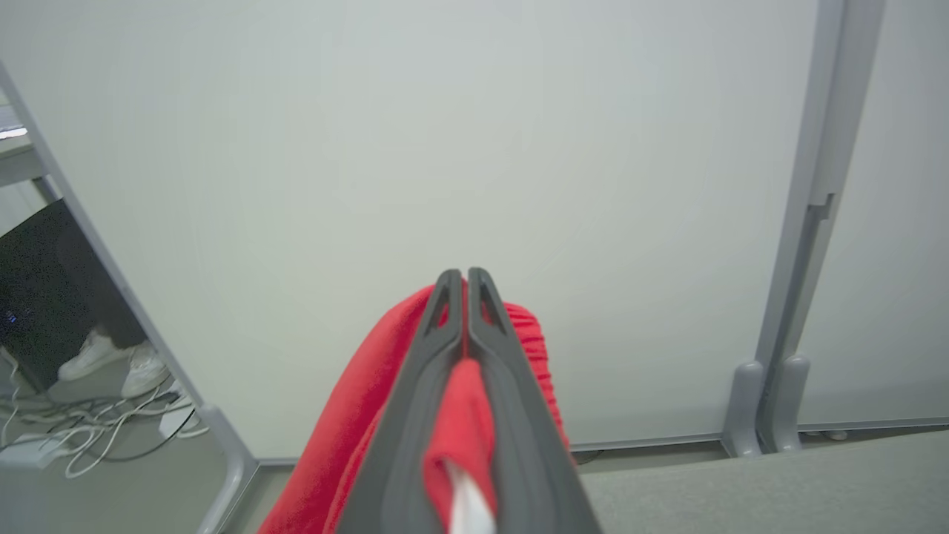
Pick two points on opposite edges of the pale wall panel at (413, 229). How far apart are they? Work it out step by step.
Actual span ≈ 97.0 cm
Edges: (96, 229), (780, 229)
Apparent span = 780 − 96 = 684 px
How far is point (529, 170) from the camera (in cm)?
44.4
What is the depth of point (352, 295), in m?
0.542
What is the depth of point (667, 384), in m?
0.576
